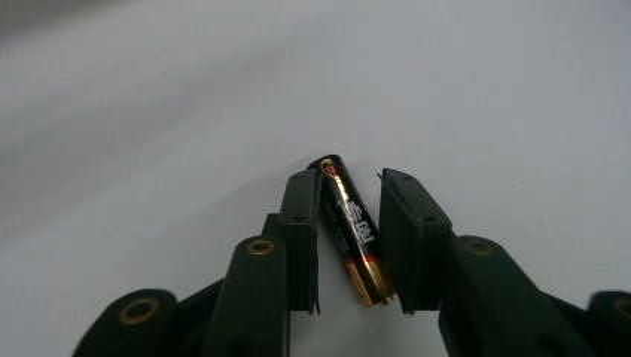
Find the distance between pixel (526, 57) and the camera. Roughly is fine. I'd estimate 6 inches.
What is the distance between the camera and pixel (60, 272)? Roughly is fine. Close to 4 inches.
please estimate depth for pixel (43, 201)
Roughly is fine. It's roughly 4 inches from the lens.
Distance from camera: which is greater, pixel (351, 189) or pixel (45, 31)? Pixel (45, 31), by depth.
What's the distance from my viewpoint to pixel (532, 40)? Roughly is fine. Approximately 6 inches.
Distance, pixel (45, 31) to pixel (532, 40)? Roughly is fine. I get 9 inches.
